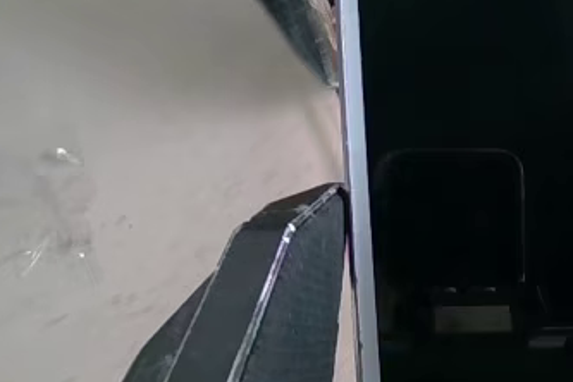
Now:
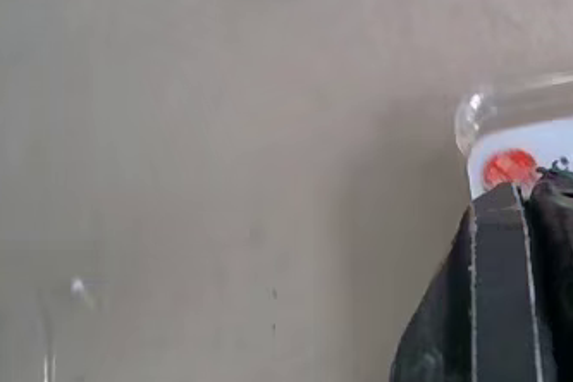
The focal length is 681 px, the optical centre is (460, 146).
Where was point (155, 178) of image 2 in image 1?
[105, 78]
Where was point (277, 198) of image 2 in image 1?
[203, 69]
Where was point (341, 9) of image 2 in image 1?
out of view
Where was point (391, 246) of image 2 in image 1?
[292, 77]
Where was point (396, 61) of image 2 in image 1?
out of view
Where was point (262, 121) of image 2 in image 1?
[176, 25]
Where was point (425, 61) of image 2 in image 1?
out of view
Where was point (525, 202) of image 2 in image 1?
on the gripper
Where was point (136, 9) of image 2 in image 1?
out of view
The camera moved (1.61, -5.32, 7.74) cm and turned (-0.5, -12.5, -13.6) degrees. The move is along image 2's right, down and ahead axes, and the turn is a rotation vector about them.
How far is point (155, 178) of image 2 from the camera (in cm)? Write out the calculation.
Same point in image 1: (105, 78)
Lens distortion: small
Without the rotation = (105, 78) rotated by (0.5, 12.5, 13.6) degrees = (299, 19)
Shift in y = 19 - 178 = -159 px
Pixels from centre = 19 - 146 = -127 px
Depth = (focal length * move down - pixels from centre * move ahead) / shift = (681 * (-5.32) - (-127) * 7.74) / (-159) = (-3622.92 - (-982.98)) / (-159) = -2639.94 / (-159) = 16.6 cm
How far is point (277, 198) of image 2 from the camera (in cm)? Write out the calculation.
Same point in image 1: (203, 69)
Lens distortion: small
Without the rotation = (203, 69) rotated by (0.5, 12.5, 13.6) degrees = (385, 29)
Shift in y = 29 - 198 = -169 px
Pixels from centre = 29 - 146 = -117 px
Depth = (focal length * move down - pixels from centre * move ahead) / shift = (681 * (-5.32) - (-117) * 7.74) / (-169) = (-3622.92 - (-905.58)) / (-169) = -2717.34 / (-169) = 16.1 cm
